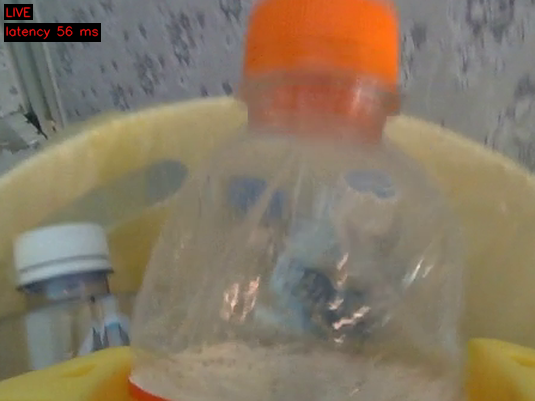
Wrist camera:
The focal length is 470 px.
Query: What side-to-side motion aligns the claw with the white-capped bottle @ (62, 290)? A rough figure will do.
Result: It's 85 mm to the left.
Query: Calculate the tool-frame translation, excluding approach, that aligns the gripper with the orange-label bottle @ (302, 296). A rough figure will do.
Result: Move 0 mm to the left and 24 mm up to align with the orange-label bottle @ (302, 296).
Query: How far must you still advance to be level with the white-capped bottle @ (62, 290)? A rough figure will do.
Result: Still 67 mm.
